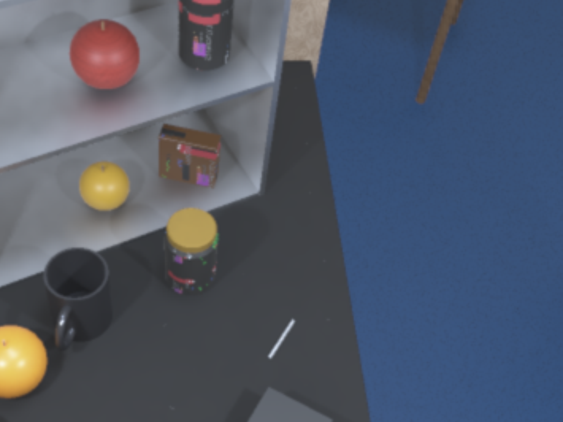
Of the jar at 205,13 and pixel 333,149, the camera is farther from pixel 333,149.
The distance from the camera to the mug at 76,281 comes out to 1092 mm.
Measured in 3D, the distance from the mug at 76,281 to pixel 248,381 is 243 mm.
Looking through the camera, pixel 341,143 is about 2494 mm away.
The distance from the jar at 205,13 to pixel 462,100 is 1769 mm.
